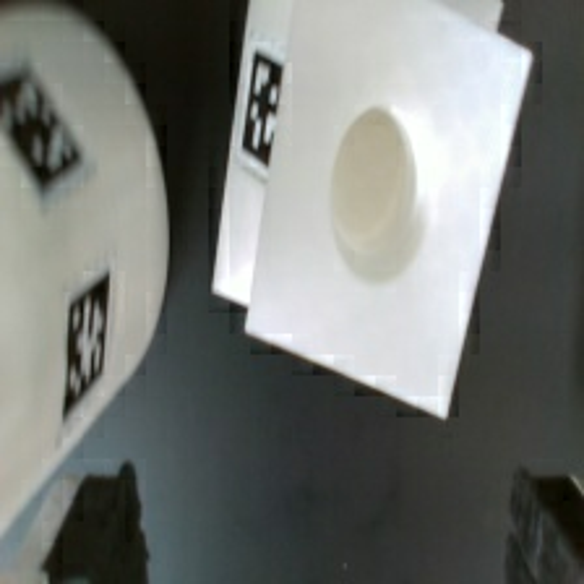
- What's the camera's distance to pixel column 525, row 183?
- Around 167 mm.
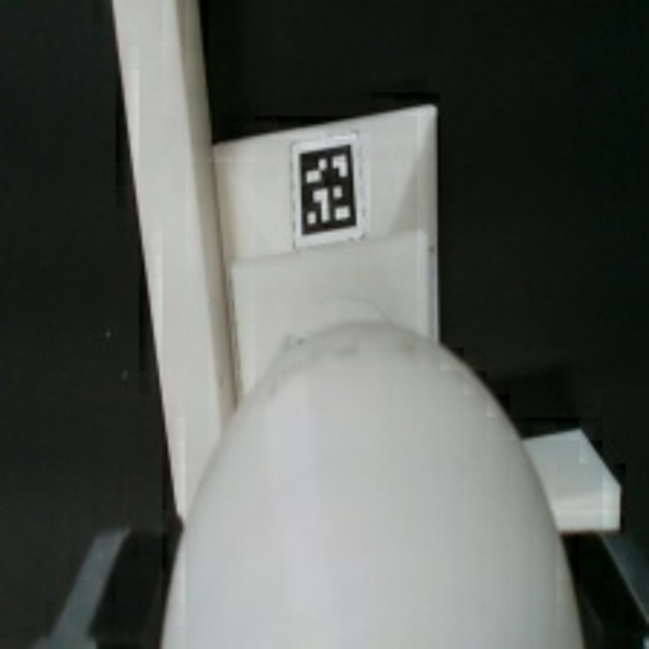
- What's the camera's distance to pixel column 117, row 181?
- Around 187 mm.
